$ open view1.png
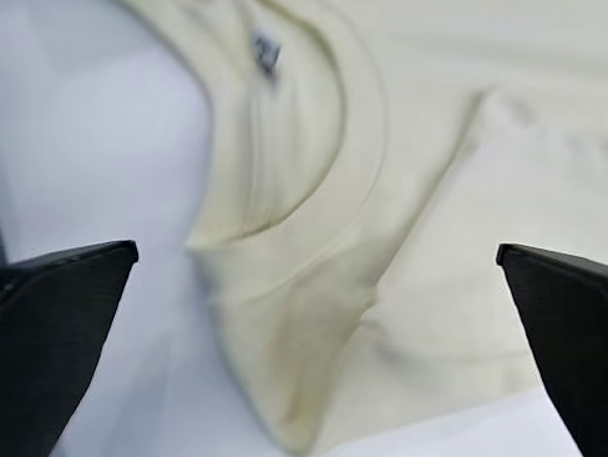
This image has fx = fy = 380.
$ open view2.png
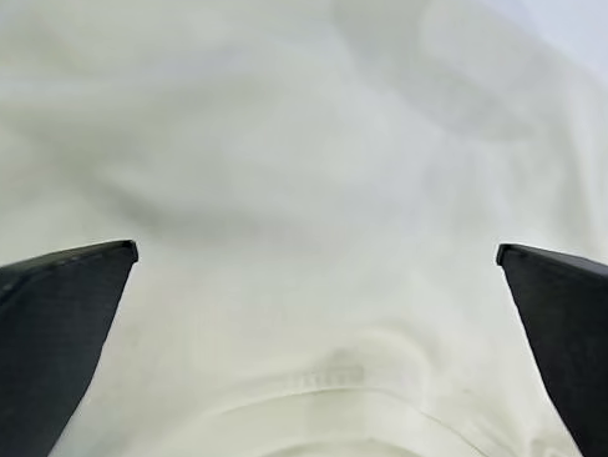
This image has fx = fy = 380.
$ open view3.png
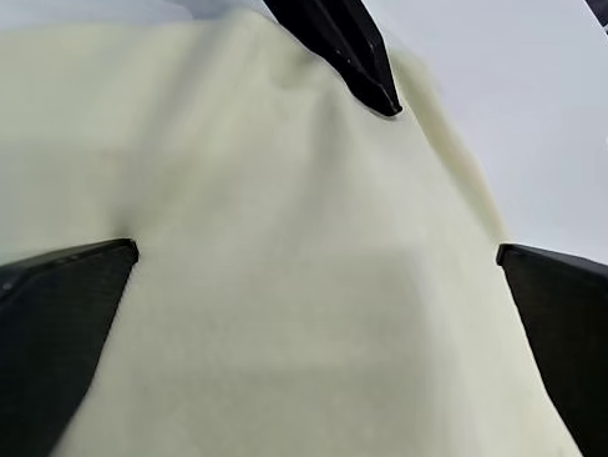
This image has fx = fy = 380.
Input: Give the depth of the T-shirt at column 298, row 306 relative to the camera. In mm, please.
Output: 105
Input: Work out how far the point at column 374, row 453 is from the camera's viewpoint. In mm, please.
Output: 97
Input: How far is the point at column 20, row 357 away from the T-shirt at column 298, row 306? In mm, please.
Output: 61
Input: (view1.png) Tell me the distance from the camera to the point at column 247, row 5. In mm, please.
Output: 183
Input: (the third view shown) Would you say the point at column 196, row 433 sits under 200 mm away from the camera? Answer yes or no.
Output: yes
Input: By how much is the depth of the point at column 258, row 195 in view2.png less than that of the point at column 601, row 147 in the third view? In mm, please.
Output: 116
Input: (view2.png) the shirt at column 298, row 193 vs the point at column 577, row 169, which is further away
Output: point at column 577, row 169
